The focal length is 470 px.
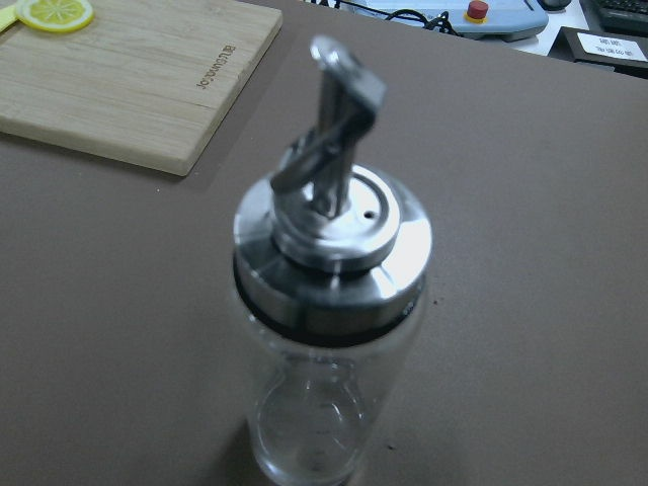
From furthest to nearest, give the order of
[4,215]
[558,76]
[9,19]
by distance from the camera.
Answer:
1. [558,76]
2. [9,19]
3. [4,215]

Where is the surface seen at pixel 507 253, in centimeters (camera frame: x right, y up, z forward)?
(12.9, -0.9, 33.0)

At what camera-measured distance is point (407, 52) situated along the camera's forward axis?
48.0cm

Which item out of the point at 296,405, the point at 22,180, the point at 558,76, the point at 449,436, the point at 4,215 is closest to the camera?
the point at 296,405

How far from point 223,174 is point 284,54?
0.573 feet

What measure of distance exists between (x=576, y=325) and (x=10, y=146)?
0.422 m

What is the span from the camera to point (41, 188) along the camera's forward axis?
0.331m

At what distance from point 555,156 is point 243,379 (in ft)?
1.041

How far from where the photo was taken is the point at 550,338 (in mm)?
292

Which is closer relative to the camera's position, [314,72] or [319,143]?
[319,143]

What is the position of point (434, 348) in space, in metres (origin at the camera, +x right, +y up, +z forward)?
(0.066, -0.064, 0.280)

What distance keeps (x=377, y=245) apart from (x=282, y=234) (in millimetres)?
22

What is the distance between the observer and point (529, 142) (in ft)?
1.341

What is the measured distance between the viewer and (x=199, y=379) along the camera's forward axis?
257 mm

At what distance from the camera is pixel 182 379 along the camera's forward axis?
256mm

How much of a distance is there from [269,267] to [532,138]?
14.69 inches

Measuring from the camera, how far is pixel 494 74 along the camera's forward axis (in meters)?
0.469

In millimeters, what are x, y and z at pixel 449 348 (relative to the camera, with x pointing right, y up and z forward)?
(74, -64, 281)

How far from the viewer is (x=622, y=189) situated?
0.381 m

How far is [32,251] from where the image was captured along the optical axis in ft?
0.978

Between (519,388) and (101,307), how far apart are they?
24.9 cm

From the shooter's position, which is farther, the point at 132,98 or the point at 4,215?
the point at 132,98

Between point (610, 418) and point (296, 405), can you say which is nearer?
point (296, 405)
